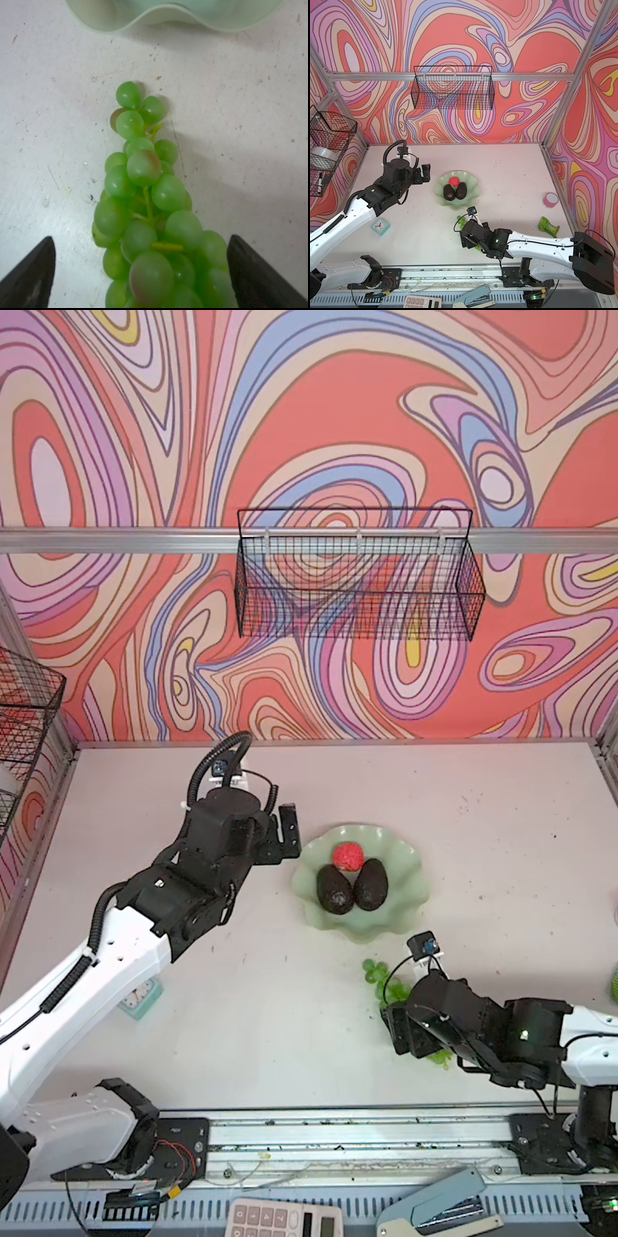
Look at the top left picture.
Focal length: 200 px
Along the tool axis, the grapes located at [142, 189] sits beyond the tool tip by 2.3 cm.
